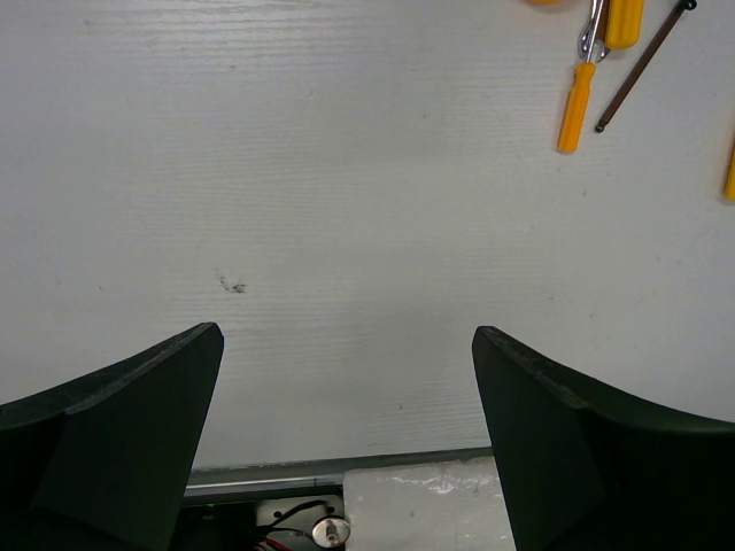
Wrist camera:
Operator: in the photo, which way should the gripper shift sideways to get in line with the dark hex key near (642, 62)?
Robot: right
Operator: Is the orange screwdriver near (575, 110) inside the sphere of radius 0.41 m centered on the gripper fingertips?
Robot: yep
